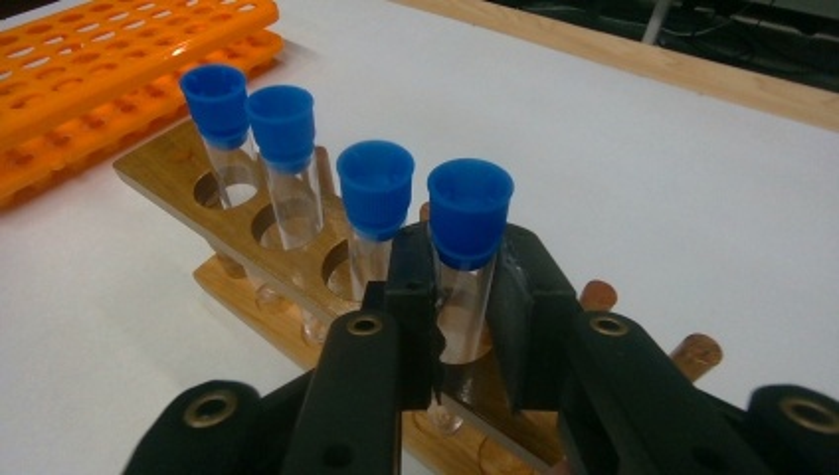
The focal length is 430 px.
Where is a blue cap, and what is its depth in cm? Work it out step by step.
Position in the image: (374, 165)
Edges: (374, 141), (374, 238)
Span in pixels = 238 - 141 = 97 px
Actual span: about 1.9 cm
Distance from the camera = focal length * actual span / span in pixels = 430 * 1.9 / 97 = 8.4 cm
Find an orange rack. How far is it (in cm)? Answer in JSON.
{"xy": [93, 62], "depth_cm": 27.6}
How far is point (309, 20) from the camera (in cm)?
41.5
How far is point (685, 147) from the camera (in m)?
0.28
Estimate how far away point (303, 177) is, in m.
0.12
